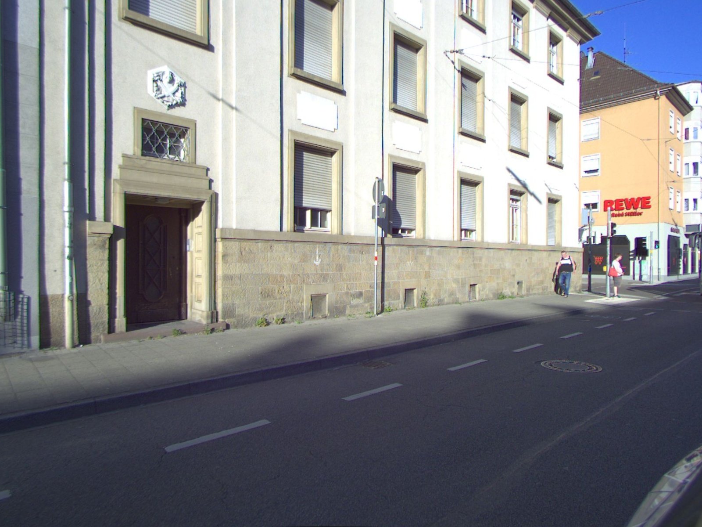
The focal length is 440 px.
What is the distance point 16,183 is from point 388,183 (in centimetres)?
798

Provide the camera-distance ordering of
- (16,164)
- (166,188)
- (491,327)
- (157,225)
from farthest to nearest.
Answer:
(491,327) > (157,225) > (166,188) > (16,164)

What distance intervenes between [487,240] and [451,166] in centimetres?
287

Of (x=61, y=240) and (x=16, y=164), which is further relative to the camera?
(x=61, y=240)

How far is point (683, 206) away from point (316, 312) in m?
38.0

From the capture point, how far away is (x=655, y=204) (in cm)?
3262

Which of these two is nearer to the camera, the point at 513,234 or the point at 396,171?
the point at 396,171

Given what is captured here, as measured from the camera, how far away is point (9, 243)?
19.0 ft

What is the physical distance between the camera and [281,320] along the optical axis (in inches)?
355

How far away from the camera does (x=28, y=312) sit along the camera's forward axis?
19.7ft

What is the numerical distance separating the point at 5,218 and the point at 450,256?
10.8 meters

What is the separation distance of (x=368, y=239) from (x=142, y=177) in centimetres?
541

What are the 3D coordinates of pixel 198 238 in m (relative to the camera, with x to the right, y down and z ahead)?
(-2.96, -0.47, 8.30)

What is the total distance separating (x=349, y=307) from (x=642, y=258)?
31.0 metres

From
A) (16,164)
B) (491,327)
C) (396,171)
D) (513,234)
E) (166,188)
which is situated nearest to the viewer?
(16,164)

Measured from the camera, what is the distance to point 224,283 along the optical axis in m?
8.19

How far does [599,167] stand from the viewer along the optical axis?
122 feet

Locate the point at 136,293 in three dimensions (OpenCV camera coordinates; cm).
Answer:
(-394, 53, 780)

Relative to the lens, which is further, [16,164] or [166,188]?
[166,188]

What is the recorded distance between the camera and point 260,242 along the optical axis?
8.70 meters

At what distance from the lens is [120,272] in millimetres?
6959

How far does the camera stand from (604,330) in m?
9.58

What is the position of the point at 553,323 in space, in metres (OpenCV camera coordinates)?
(4.80, 1.38, 10.66)
